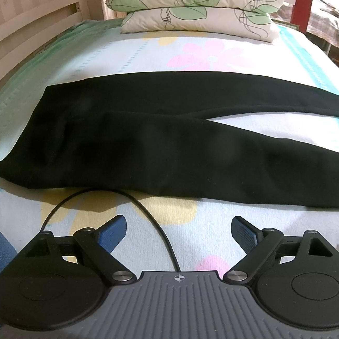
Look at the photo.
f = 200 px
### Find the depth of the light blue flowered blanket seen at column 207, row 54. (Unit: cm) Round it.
46

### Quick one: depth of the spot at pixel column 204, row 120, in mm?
270

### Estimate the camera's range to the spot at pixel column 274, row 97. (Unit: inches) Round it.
13

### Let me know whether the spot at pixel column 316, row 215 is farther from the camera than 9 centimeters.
Yep.

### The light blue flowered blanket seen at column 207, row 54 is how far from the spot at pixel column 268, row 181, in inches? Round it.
16

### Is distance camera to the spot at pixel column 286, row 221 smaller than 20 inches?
Yep.

